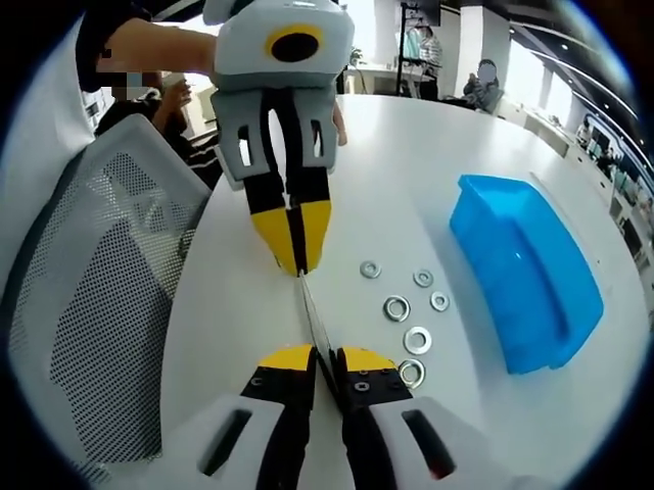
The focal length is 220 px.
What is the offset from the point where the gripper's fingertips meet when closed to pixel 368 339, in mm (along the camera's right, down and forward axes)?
(22, -5, 1)

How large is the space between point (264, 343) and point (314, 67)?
17.2 cm

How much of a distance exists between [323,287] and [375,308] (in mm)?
40

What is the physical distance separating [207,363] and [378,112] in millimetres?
527

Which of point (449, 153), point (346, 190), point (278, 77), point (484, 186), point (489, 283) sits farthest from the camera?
point (449, 153)

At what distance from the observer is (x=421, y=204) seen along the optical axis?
8.07 inches

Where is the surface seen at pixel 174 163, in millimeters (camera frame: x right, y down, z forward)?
(-182, -102, 193)

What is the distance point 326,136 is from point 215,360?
167 millimetres

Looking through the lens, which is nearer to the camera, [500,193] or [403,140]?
[500,193]

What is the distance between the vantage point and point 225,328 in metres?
0.134

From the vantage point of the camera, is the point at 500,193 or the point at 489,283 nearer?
the point at 489,283

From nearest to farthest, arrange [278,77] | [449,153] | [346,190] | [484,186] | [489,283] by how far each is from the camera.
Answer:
[278,77] < [489,283] < [484,186] < [346,190] < [449,153]

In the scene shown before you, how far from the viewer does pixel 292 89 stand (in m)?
0.108

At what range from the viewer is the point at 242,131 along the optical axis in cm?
10.8

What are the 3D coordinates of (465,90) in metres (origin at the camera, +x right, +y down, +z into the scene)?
(1.441, -1.674, 1.438)

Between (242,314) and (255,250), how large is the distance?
0.058 m

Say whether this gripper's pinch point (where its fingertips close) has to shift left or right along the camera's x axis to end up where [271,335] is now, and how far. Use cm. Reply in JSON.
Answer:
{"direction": "left", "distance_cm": 4.1}

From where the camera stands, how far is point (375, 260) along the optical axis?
16.4 centimetres

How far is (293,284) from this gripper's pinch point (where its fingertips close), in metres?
0.055

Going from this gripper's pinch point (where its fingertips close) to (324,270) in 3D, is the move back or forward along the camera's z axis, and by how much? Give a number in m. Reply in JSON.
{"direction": "forward", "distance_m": 0.036}

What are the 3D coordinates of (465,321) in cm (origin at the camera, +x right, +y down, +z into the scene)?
(10.0, 5.2, 12.7)

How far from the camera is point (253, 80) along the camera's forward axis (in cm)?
8.9

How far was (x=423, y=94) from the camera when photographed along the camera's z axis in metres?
1.683

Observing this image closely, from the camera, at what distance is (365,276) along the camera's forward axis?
15.6cm

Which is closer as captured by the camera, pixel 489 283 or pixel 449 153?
pixel 489 283

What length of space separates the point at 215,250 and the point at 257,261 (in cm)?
4.7

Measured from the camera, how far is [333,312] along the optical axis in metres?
0.140
